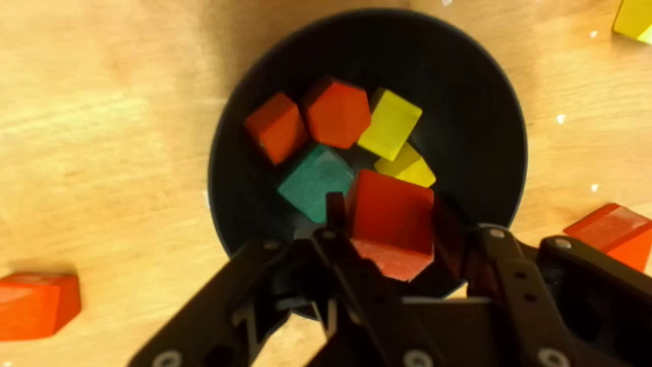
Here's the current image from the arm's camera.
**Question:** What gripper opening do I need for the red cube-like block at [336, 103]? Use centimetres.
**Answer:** The red cube-like block at [336, 103]: about 4.0 centimetres.

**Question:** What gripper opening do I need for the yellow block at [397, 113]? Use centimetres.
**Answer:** The yellow block at [397, 113]: about 2.6 centimetres.

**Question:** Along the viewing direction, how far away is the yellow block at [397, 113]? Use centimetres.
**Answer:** 22.5 centimetres from the camera.

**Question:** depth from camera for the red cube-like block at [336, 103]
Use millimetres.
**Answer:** Roughly 208 millimetres from the viewpoint.

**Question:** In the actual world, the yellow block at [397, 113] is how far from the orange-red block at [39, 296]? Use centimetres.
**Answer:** I get 24.4 centimetres.

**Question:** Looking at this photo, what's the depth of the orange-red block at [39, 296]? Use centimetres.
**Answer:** 22.8 centimetres from the camera.

